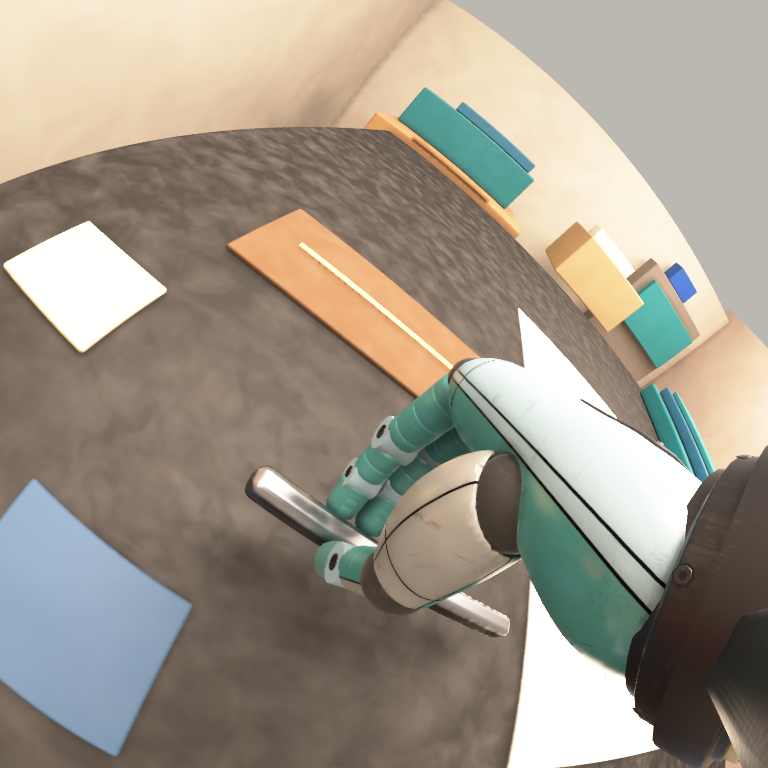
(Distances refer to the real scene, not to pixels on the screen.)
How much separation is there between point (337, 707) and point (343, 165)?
2.953 feet

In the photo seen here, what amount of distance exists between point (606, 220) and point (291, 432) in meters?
2.911

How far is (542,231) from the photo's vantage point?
247.9cm

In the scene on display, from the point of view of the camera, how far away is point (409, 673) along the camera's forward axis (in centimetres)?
22.1

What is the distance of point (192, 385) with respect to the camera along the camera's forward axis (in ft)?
0.832

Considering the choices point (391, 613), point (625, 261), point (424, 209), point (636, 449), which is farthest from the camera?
point (625, 261)

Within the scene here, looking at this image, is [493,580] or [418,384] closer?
[493,580]

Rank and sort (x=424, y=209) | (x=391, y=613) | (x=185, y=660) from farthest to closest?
(x=424, y=209) > (x=185, y=660) > (x=391, y=613)

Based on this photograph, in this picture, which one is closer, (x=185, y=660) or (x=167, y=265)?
(x=185, y=660)

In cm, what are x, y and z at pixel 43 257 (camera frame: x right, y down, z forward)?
(-27.7, -10.3, 20.4)

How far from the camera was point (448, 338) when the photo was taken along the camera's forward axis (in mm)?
529

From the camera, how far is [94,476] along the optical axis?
0.570 feet

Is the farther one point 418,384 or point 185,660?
point 418,384

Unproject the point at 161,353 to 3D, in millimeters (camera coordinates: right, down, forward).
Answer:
(-168, -23, 249)

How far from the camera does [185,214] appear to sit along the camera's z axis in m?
0.346

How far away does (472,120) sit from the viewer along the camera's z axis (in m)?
1.536

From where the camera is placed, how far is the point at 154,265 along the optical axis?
0.936 ft

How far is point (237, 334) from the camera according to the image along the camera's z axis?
0.307 metres

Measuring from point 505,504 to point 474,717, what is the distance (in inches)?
11.47

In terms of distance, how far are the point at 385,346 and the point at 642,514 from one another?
0.376m

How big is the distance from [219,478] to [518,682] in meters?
0.329

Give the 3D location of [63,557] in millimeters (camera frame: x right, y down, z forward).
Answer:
(-171, 93, 133)

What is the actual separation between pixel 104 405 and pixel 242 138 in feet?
1.857
